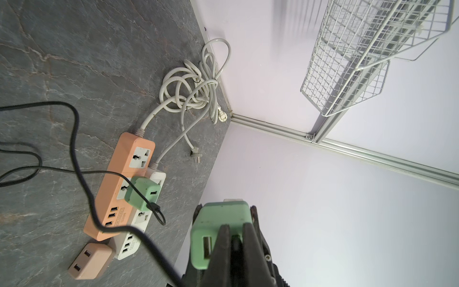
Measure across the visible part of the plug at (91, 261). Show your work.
True size ≈ 4.9 cm
Endpoints: (80, 253), (104, 271)
Size in the image = √((104 − 80)² + (271 − 253)²) = 30 px
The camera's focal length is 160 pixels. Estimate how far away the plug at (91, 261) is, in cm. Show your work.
Distance from the camera = focal length × true size / size in the image = 160 × 4.9 / 30 = 26.1 cm
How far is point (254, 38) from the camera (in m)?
0.41
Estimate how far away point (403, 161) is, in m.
0.63
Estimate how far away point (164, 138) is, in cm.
36.4
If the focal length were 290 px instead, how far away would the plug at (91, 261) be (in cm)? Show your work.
Distance from the camera = focal length × true size / size in the image = 290 × 4.9 / 30 = 47.4 cm
